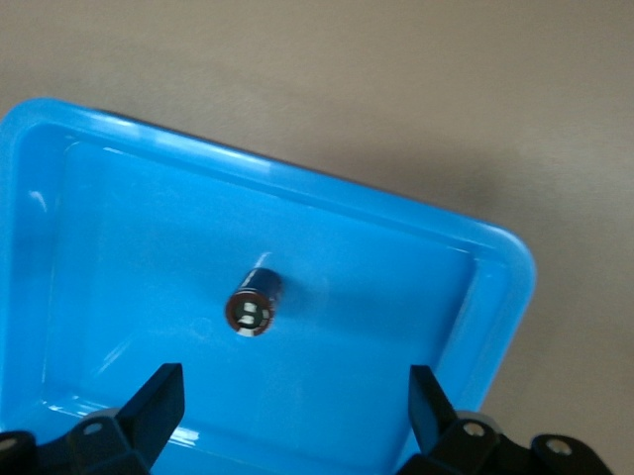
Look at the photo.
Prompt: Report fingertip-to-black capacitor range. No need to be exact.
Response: 73 millimetres

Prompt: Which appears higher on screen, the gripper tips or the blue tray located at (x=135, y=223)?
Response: the blue tray located at (x=135, y=223)

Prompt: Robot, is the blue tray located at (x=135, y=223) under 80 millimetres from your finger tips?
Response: no

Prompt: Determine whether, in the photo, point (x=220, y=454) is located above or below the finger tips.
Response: below

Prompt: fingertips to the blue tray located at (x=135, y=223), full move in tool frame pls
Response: 115 millimetres left, 66 millimetres up, 101 millimetres forward

